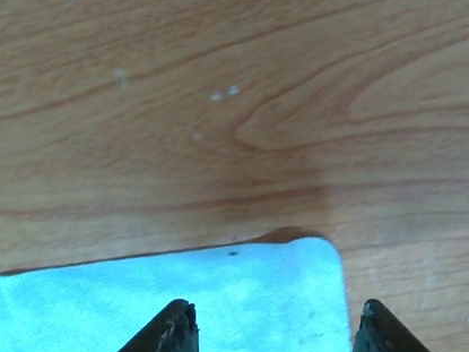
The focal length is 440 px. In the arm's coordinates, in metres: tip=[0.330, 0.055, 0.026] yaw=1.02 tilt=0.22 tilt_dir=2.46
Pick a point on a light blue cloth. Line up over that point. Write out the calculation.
Light blue cloth: at (0, 345)
Going straight down, the gripper lands at: (274, 273)
Offset right in the picture ~ -0.074 m
Offset up in the picture ~ -0.019 m
Picture right, in the arm's axes = (cos(yaw), sin(yaw)) = (cos(1.02), sin(1.02)) = (0.523, 0.852)
Picture up, in the arm's axes = (-sin(yaw), cos(yaw)) = (-0.852, 0.523)
Move = offset right * picture right + offset up * picture up = -0.074 * (0.523, 0.852) + (-0.019) * (-0.852, 0.523) = (-0.023, -0.073) m
Goal = tip + move = (0.330, 0.055) + (-0.023, -0.073) = (0.307, -0.018) m
Distance to move = sqrt((-0.023)**2 + (-0.073)**2) = 0.077 m
Lined up to begin with (within 0.02 m)? 0.077 >= 0.02, so no
